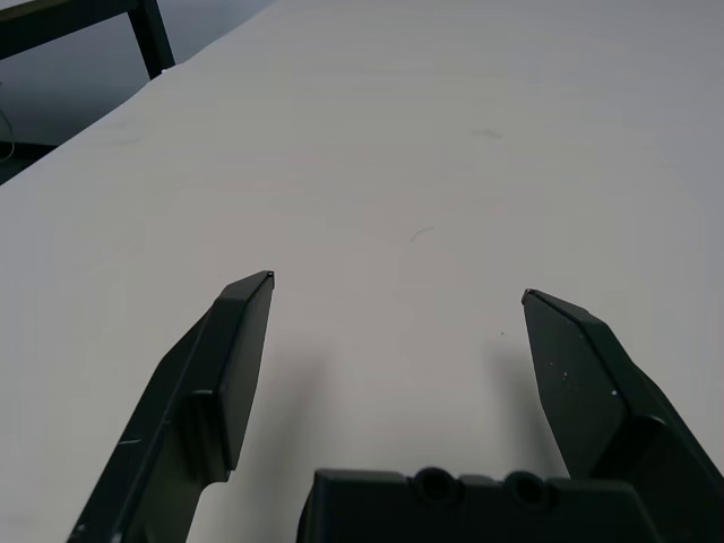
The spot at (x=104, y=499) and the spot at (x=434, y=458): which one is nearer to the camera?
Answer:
the spot at (x=104, y=499)
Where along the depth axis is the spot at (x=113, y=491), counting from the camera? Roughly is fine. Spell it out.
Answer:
sixty-one millimetres
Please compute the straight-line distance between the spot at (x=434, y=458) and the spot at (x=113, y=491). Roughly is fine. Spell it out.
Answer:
one hundred one millimetres
